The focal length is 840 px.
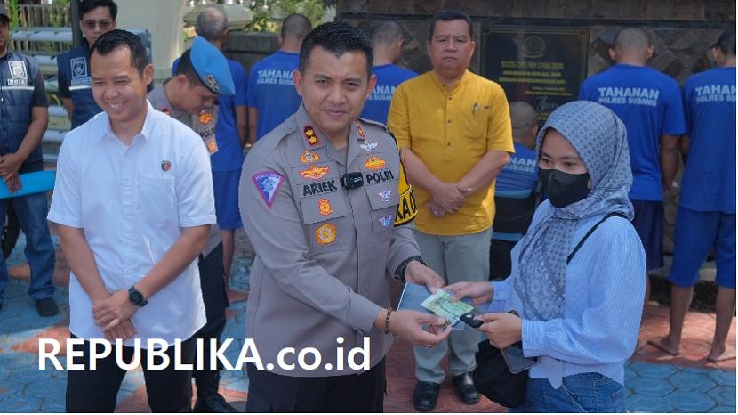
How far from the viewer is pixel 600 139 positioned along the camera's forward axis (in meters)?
2.79

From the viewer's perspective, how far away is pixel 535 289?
2.94m

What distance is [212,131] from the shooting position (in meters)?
4.62

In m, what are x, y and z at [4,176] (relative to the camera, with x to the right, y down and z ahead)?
(-2.66, -0.22, 6.16)

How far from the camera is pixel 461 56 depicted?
196 inches

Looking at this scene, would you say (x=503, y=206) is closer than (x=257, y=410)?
No

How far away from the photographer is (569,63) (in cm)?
657

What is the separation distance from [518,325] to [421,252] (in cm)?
233

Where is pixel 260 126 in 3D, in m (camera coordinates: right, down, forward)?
(-0.86, -0.65, 6.70)

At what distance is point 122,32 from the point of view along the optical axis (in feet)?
11.9

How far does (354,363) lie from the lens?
3.20 meters

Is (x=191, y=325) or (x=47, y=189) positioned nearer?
(x=191, y=325)

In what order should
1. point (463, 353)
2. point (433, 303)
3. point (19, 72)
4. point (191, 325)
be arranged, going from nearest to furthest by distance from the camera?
point (433, 303) → point (191, 325) → point (463, 353) → point (19, 72)

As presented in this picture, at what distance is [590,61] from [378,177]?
3917 millimetres

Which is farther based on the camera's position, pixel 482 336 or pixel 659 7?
pixel 659 7

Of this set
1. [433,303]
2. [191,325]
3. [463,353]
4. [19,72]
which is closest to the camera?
[433,303]

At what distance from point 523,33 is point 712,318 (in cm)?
262

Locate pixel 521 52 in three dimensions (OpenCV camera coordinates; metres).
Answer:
(1.20, -1.21, 6.64)

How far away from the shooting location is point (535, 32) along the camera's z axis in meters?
6.58

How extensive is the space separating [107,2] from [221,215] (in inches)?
70.0

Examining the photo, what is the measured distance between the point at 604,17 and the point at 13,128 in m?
4.52

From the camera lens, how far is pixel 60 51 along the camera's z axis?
11.9 meters

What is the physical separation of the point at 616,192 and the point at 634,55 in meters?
3.23
